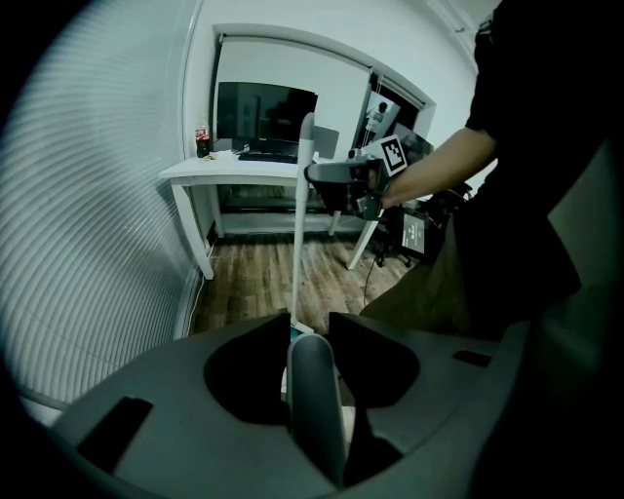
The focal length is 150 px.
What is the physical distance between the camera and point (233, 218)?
54.68 inches

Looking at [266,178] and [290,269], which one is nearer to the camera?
[266,178]

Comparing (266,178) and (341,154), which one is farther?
(341,154)

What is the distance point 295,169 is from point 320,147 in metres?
0.535

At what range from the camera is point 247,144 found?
0.871 m

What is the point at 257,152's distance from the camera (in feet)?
3.040

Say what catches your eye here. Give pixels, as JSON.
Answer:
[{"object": "grey dustpan handle", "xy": [314, 395]}]

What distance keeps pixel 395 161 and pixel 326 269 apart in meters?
1.039

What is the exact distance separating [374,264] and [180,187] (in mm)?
1548

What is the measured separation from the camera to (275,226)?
1.429 meters

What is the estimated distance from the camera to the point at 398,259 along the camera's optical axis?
4.874 feet

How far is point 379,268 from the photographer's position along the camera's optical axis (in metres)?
1.326

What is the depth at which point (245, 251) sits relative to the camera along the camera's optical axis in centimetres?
118.3

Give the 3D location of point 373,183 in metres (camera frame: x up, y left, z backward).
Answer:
(0.112, -0.114, -0.239)

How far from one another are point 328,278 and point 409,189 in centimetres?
96.4

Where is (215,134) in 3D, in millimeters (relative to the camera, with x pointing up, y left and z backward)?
(890, 752, -886)

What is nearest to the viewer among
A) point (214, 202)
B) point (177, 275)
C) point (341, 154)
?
point (177, 275)

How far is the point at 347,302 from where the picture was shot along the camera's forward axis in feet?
3.254
